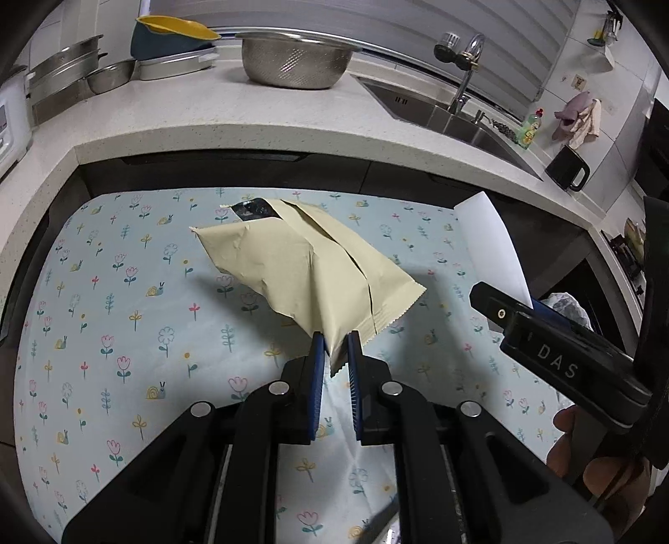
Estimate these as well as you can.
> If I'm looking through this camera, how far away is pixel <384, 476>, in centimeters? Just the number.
15.3
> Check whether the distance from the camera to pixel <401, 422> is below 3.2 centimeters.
No.
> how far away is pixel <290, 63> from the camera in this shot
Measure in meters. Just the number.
0.355
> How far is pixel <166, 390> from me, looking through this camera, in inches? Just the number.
6.2
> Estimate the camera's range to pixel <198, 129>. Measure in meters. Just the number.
0.267
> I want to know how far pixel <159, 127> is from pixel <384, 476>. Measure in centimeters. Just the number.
46.1
